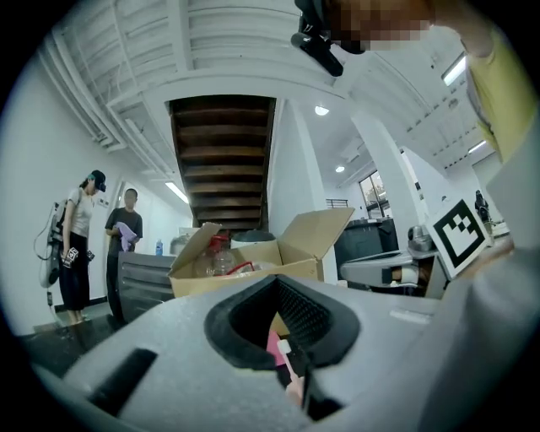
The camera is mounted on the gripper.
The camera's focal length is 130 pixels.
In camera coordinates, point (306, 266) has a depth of 0.40 m.
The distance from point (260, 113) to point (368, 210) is 8.23 m.
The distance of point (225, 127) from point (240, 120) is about 0.21 m.
